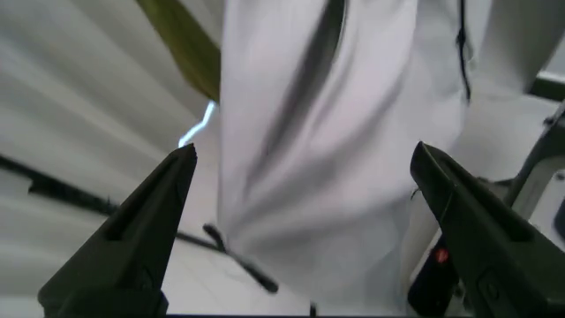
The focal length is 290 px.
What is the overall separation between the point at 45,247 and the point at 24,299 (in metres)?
0.225

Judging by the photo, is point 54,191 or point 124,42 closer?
point 54,191

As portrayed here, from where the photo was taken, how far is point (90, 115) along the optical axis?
1117 mm

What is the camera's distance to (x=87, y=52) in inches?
40.38

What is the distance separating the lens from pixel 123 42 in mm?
1087

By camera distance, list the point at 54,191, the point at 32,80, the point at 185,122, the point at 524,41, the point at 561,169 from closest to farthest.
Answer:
the point at 561,169 → the point at 54,191 → the point at 32,80 → the point at 524,41 → the point at 185,122

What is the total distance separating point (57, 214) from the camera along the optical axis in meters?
1.158

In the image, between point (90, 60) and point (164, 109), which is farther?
point (164, 109)

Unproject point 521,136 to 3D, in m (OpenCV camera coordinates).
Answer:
(0.798, -0.081, 0.945)

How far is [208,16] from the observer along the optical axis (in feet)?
4.171

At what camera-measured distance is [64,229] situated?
1.197 m

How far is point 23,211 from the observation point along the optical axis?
107.1cm

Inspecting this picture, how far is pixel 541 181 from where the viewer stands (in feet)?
0.905

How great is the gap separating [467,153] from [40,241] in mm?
1673

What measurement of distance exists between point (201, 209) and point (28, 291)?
0.780 meters

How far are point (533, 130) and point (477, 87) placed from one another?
239 millimetres

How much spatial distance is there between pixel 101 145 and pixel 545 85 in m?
1.654

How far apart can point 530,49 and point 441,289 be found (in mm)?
1010

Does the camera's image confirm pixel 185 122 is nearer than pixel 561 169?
No

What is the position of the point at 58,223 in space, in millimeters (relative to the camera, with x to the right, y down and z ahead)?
(-916, 260, 1168)

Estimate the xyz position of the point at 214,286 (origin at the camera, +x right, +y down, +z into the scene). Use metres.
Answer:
(-0.259, 0.486, 1.105)

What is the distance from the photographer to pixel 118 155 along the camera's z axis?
1.279 metres

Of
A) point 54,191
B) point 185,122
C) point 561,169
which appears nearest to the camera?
point 561,169
